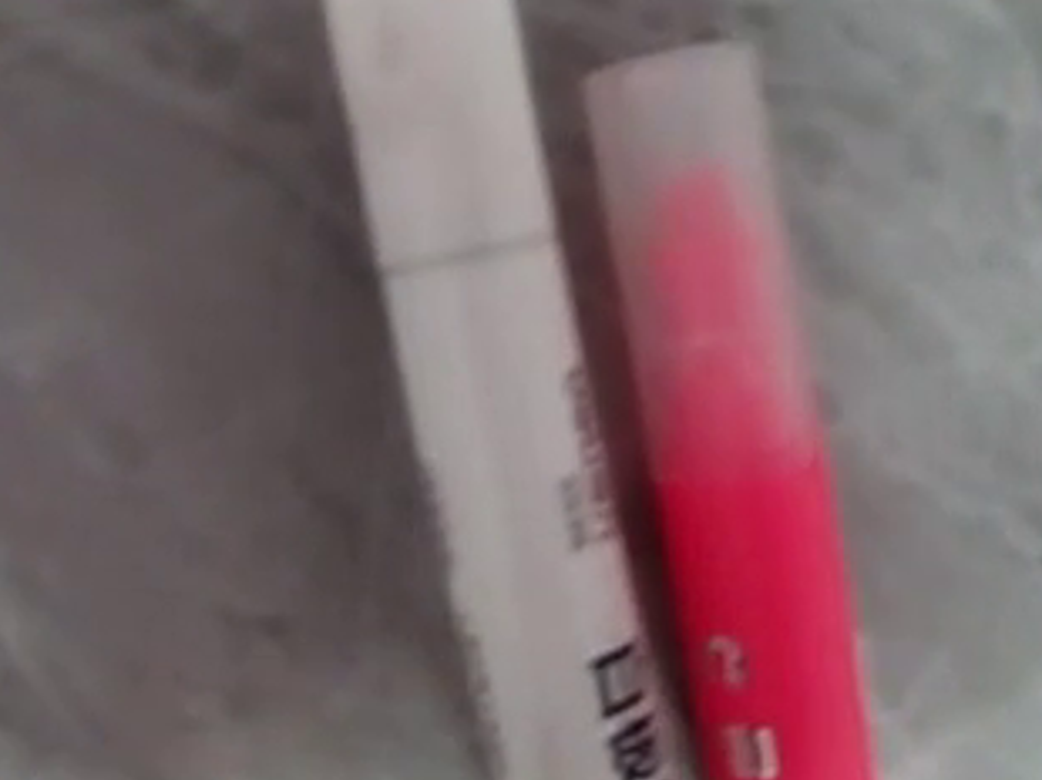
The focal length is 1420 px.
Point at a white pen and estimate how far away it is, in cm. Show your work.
Pixel: (519, 579)
Opposite edges: (457, 627), (634, 588)
Span in pixels = sqrt((634 - 457)**2 + (627 - 588)**2) = 181 px
Physical span ~ 1.5 cm
Depth = focal length * physical span / span in pixels = 1420 * 1.5 / 181 = 11.8 cm
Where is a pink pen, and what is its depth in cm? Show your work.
Pixel: (764, 643)
Opposite edges: (688, 700), (863, 668)
Span in pixels = sqrt((863 - 688)**2 + (700 - 668)**2) = 178 px
Physical span ~ 1.6 cm
Depth = focal length * physical span / span in pixels = 1420 * 1.6 / 178 = 12.8 cm
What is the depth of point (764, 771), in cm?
11.9
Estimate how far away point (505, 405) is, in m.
0.109
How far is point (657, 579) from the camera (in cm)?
12.5
